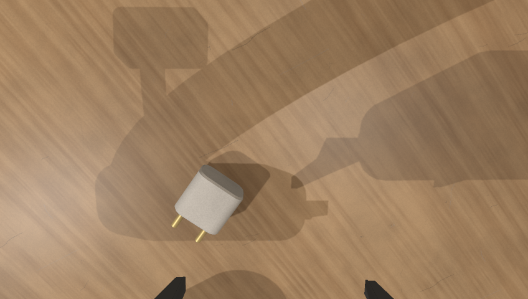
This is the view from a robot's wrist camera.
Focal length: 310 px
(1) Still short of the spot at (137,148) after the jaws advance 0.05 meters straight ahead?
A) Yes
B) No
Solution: A
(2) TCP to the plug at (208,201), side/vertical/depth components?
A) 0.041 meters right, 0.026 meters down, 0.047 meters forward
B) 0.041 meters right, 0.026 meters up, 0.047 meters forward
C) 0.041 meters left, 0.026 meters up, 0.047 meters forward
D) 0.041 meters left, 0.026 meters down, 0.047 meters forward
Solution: C
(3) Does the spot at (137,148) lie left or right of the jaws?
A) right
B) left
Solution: B
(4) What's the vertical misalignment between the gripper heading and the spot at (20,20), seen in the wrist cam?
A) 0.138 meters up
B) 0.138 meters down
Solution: A
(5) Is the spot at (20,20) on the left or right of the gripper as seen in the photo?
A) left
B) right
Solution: A
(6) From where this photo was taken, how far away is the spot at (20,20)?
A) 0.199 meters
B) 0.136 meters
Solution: A
